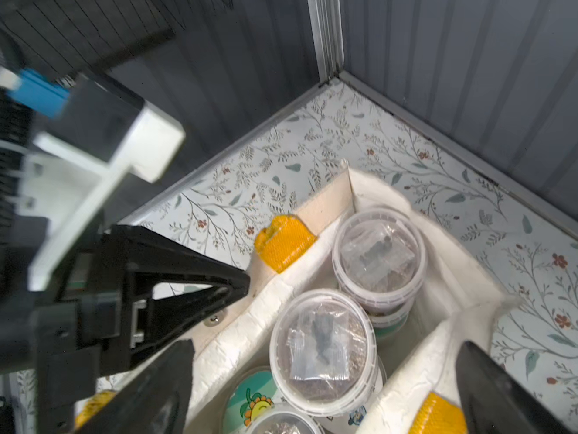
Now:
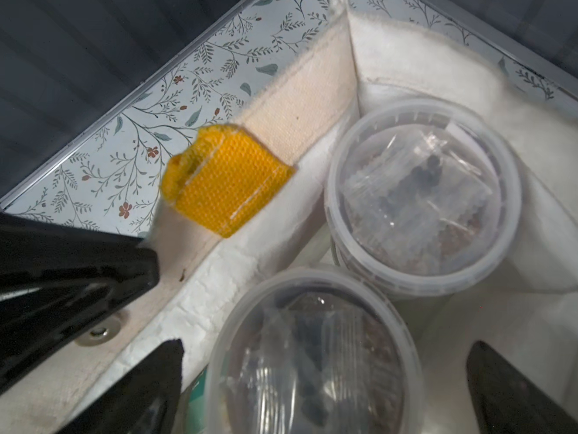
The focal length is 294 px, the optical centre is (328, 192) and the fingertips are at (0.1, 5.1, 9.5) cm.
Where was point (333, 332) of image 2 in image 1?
[333, 322]
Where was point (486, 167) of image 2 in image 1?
[413, 243]
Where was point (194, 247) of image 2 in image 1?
[262, 278]
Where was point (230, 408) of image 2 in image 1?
[280, 358]
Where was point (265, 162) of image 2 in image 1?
[304, 233]
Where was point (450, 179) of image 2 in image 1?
[395, 248]
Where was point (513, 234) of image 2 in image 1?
[421, 274]
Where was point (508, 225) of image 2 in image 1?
[419, 270]
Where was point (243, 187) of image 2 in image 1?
[292, 246]
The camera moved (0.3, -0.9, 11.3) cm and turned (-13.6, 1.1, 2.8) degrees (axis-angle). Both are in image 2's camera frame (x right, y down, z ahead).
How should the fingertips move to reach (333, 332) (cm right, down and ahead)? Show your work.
Match in image 1: (333, 322)
Lens distortion: small, but non-square pixels can throw off triangulation
Depth by eye: about 9.3 cm
Right of the camera: about 0.1 cm
Down from the camera: about 4.2 cm
Offset = (right, down, depth) - fingertips = (0.1, 4.2, 9.3) - (0.1, 5.1, 9.5) = (0.0, -0.9, -0.2) cm
Between the fingers? yes
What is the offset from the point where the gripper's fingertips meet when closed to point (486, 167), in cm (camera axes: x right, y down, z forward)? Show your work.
Match in image 1: (413, 243)
Lens distortion: small
With the camera's turn undone = (413, 243) rotated by (13.6, -1.1, -2.8) degrees = (407, 169)
Disparity in x = 407 - 486 = -79 px
Pixels from centre = 407 - 328 = 79 px
Depth = (focal length * move right - pixels from centre * move ahead) / disparity = (294 * 0.3 - 79 * 11.3) / (-79) = (88.2 - 892.7) / (-79) = -804.5 / (-79) = 10.2 cm
Right of the camera = (x - centre x) * depth / focal length = (486 - 328) * 10.2 / 294 = 5.5 cm
Down from the camera = (y - centre y) * depth / focal length = (167 - 192) * 10.2 / 294 = -0.9 cm
Offset = (right, down, depth) - fingertips = (5.5, -0.9, 10.2) - (0.1, 5.1, 9.5) = (5.4, -6.0, 0.7) cm
Between the fingers? no
